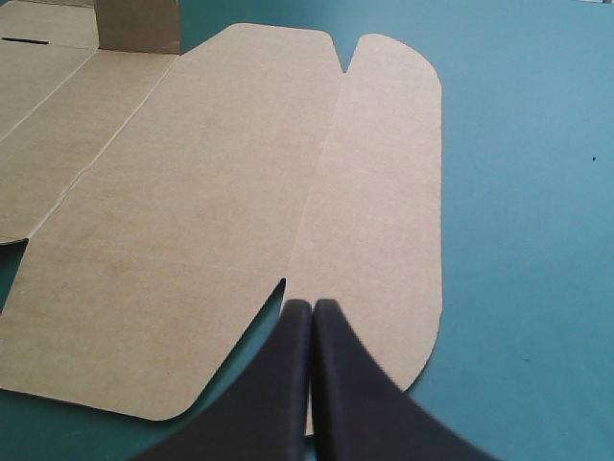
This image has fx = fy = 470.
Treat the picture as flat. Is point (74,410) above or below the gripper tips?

In the picture, point (74,410) is below the gripper tips.

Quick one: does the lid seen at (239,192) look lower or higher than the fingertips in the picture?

In the picture, the lid seen at (239,192) appears higher than the fingertips.

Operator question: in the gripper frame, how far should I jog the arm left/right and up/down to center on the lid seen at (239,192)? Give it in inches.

Go 2.1 inches to the left and 1.8 inches down.

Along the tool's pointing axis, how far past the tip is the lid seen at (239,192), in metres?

0.245 metres in the pointing direction.

